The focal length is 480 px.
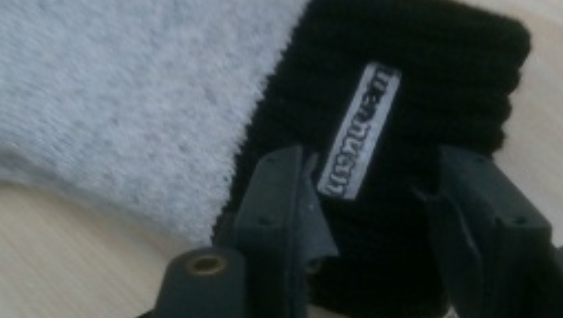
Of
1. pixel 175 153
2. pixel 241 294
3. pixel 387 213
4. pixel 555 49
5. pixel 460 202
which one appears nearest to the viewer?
pixel 241 294

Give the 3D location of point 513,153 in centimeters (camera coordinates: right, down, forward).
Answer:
(7.7, -0.2, 15.2)

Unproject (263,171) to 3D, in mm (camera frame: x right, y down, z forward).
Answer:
(-3, 2, 93)

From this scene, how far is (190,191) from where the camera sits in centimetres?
12.1

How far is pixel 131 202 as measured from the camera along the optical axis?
14.1cm

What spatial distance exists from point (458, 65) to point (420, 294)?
57 millimetres

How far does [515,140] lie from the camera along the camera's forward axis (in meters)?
0.153

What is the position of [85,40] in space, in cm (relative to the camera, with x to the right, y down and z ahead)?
(-6.0, -3.6, 15.2)

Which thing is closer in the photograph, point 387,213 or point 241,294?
point 241,294

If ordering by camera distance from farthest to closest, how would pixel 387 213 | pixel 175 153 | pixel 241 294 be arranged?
pixel 175 153
pixel 387 213
pixel 241 294

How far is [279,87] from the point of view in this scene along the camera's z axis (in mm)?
128

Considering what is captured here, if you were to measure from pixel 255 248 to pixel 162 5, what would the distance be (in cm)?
10.8

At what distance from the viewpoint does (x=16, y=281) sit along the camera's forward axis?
15.9 centimetres

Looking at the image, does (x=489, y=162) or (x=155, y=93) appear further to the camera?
(x=155, y=93)

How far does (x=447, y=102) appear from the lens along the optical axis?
4.50 inches

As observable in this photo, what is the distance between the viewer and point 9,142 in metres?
0.149

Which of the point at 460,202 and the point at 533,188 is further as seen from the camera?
the point at 533,188

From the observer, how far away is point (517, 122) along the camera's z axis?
0.155 meters

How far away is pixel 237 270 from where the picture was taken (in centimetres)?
6.7

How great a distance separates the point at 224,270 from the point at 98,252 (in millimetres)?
104

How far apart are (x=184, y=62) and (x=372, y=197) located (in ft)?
0.249

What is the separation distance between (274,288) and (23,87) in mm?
118

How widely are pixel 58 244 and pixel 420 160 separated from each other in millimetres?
118
